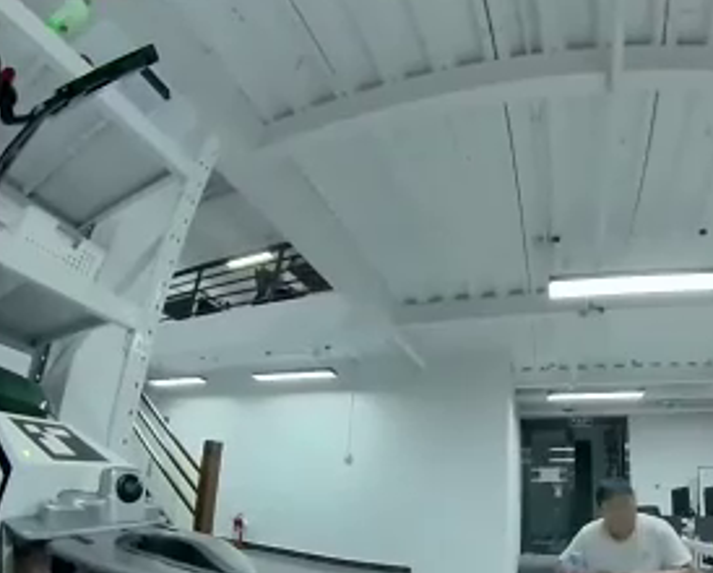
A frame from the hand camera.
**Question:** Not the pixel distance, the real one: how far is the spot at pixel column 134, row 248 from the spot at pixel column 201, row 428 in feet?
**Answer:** 16.7 feet

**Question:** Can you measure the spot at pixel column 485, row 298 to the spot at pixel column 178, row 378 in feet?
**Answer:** 15.4 feet

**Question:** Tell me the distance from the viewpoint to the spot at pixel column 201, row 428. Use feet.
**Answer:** 18.4 feet

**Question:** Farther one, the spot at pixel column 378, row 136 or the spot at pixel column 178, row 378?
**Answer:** the spot at pixel column 178, row 378

